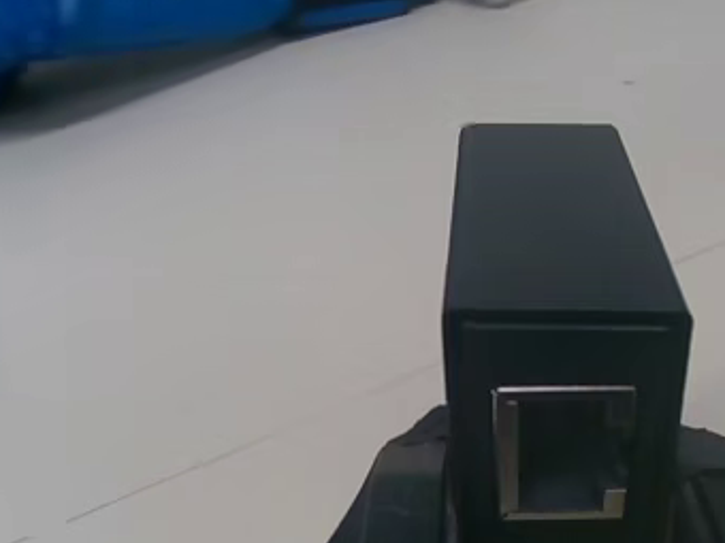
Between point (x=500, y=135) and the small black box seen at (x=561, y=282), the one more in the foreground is the small black box seen at (x=561, y=282).
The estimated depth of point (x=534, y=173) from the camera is 9.1 cm.
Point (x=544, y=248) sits 7.5 cm from the camera.
